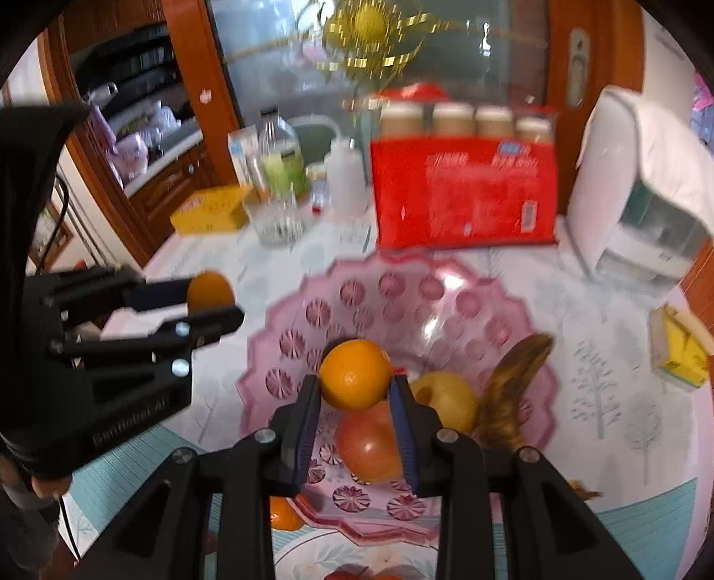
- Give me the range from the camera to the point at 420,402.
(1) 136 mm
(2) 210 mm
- (2) 210 mm
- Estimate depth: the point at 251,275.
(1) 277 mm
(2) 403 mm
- (2) 403 mm
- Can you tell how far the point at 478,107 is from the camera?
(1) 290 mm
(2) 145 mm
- (1) 290 mm
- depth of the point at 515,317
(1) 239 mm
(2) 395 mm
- (1) 239 mm
